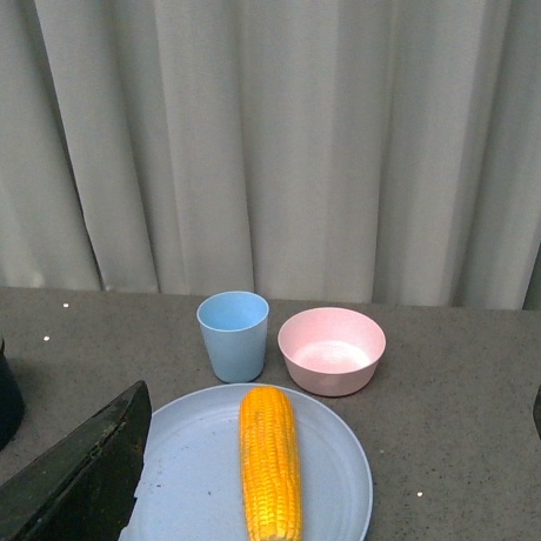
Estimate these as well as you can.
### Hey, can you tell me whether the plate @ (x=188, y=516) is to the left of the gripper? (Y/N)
Y

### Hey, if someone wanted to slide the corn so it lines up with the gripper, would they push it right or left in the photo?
Right

